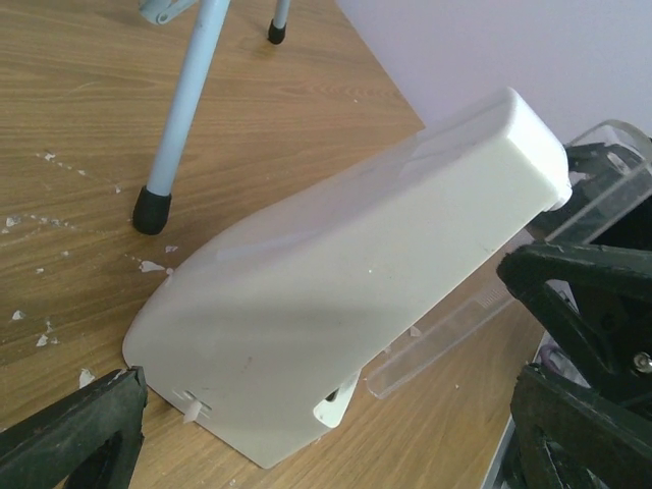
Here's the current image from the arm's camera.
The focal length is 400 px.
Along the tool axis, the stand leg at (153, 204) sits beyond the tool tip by 15 cm.
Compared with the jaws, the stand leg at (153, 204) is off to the left.
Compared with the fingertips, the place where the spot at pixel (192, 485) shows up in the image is lower.
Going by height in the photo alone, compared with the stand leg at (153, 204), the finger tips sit lower.
